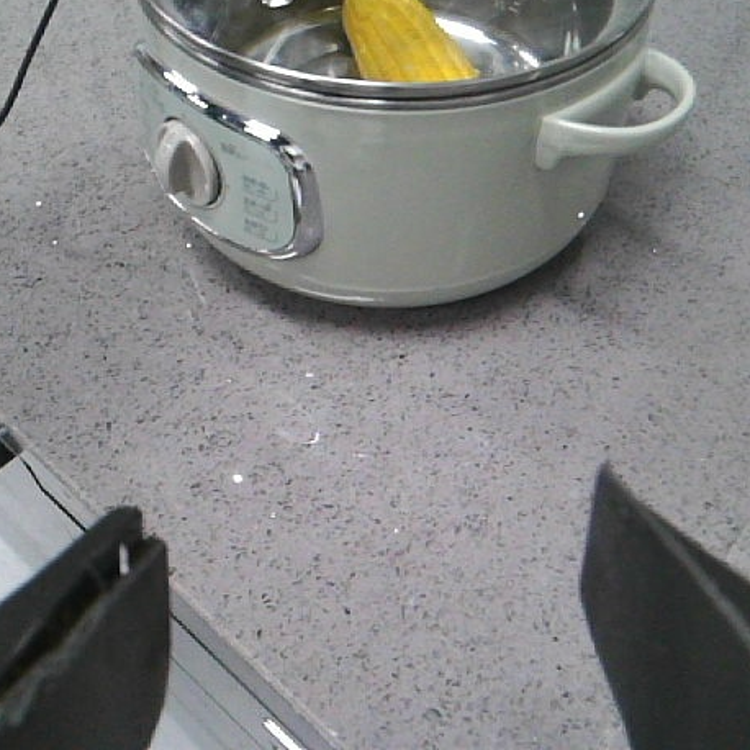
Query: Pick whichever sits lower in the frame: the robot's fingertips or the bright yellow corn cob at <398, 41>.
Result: The robot's fingertips are lower in the frame.
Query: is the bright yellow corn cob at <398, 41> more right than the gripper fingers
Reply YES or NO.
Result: YES.
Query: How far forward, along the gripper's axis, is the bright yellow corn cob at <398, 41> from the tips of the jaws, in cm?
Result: 33.3 cm along the approach axis.
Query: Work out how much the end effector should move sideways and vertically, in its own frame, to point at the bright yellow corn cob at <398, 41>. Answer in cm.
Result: It's 1.6 cm right and 6.8 cm up in the gripper's frame.
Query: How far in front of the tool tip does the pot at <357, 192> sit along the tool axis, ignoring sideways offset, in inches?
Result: 9.1 in.
